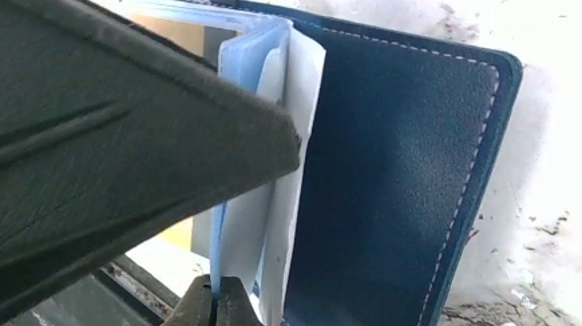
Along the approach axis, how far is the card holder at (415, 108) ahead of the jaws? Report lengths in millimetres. approximately 27 millimetres
